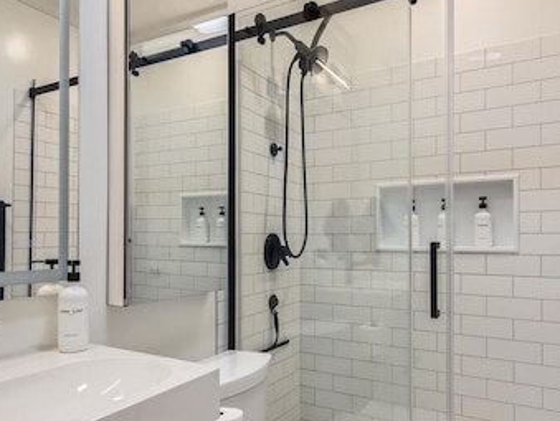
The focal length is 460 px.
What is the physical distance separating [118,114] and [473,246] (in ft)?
5.62

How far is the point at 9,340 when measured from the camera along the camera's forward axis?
1.05 metres

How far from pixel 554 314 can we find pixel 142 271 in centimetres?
177

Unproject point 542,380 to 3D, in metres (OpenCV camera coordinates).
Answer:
(1.13, 0.74, 2.10)

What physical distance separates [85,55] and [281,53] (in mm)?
983

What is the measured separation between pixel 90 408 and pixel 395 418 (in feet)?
4.32

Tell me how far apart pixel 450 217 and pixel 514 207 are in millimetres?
587

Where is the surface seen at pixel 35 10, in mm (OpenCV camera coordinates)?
(-644, -523, 1166)

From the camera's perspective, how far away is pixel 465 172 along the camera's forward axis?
89.4 inches

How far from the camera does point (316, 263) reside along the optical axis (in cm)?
207

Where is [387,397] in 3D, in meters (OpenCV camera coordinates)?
(0.42, 0.76, 1.89)

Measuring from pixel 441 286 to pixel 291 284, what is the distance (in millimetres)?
715

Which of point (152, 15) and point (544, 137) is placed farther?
point (544, 137)

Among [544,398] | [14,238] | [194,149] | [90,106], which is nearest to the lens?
[14,238]

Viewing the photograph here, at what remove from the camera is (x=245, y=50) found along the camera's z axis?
2.02 metres

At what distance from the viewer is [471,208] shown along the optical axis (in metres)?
2.29

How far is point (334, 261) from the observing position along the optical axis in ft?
6.64

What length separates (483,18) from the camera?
7.47 feet

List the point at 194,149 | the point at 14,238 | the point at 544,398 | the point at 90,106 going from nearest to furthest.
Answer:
the point at 14,238 → the point at 90,106 → the point at 194,149 → the point at 544,398

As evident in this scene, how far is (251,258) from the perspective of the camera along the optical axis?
6.57 ft

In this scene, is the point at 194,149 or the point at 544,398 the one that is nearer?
the point at 194,149

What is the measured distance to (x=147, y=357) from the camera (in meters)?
1.09

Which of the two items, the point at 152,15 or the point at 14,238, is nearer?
the point at 14,238
